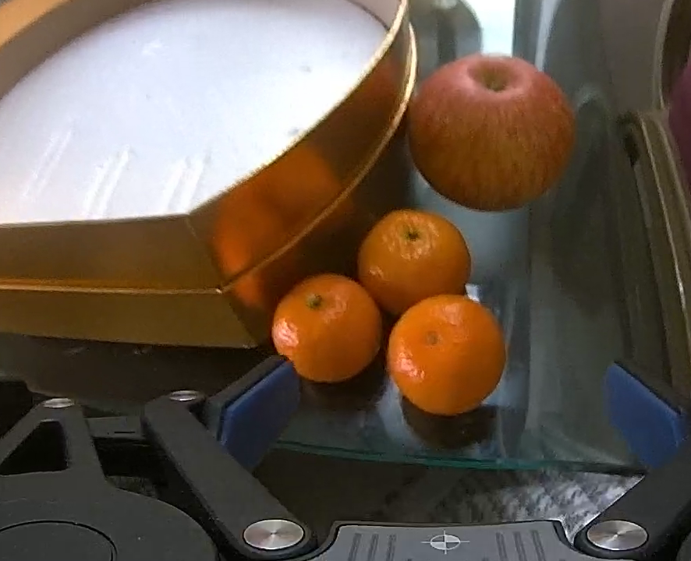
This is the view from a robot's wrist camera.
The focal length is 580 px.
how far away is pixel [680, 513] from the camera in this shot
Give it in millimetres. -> 58mm.
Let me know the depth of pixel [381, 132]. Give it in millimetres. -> 261mm.
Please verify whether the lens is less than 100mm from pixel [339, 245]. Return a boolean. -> False
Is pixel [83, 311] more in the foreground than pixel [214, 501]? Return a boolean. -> False
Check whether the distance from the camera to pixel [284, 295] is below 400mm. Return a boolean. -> True
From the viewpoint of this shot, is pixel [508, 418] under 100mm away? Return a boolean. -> False
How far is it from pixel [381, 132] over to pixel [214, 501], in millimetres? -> 216mm.
